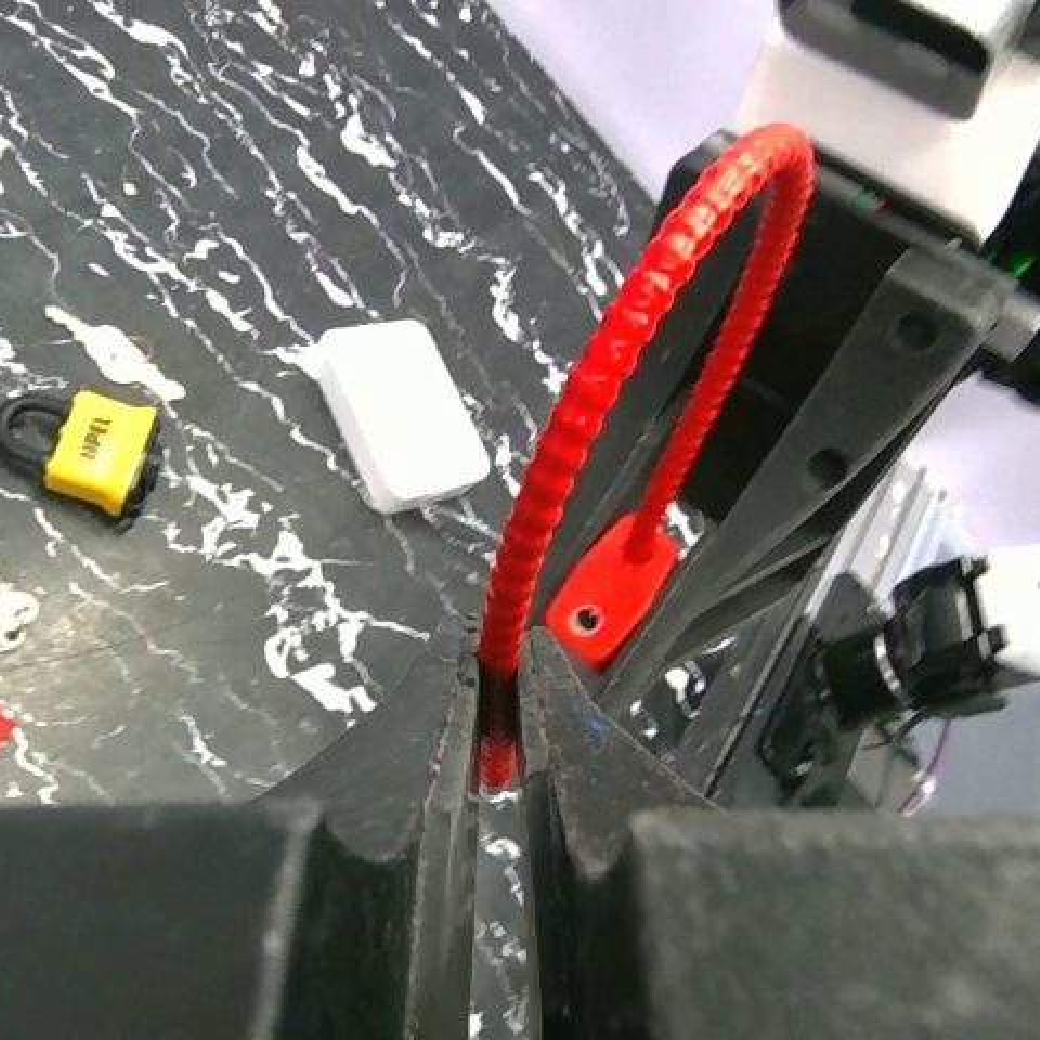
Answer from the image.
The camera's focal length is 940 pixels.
the white box @ (401,412) longest dimension - 4 in.
the yellow padlock @ (100,449)–the white box @ (401,412) distance - 6 in.
the yellow padlock @ (100,449) vs the white box @ (401,412) farther - The white box.
